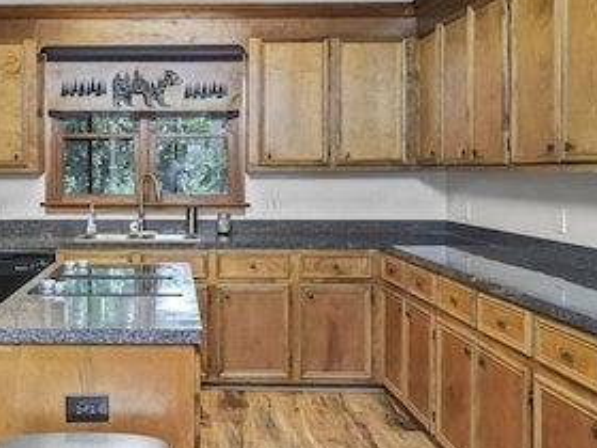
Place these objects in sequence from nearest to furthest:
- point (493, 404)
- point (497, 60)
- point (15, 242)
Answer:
point (493, 404) → point (497, 60) → point (15, 242)

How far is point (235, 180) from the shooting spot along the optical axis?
5272 millimetres

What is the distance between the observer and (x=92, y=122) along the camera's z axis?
5060mm

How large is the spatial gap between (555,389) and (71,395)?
161cm

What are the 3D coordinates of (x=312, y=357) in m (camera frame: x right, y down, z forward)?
(0.07, 0.85, 4.82)

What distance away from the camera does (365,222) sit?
17.9 ft

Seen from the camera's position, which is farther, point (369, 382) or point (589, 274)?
point (369, 382)

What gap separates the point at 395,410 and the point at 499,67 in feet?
6.71

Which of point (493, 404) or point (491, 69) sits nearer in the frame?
point (493, 404)

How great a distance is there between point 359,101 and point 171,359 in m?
3.26

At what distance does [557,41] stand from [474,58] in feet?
2.99

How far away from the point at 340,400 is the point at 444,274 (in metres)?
1.38

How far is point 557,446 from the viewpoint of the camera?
268 cm

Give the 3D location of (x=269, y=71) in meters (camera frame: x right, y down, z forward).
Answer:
(-0.21, -1.03, 4.95)

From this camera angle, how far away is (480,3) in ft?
13.2

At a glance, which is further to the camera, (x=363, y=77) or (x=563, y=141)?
(x=363, y=77)

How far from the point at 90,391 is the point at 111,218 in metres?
3.16

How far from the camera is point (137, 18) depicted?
4807 mm

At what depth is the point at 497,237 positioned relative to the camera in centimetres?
466

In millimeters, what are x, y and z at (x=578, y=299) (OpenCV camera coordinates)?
(945, 258, 2766)

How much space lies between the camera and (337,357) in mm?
4841

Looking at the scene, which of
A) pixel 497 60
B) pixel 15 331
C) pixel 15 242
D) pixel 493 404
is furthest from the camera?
pixel 15 242

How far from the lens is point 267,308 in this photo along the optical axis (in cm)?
477
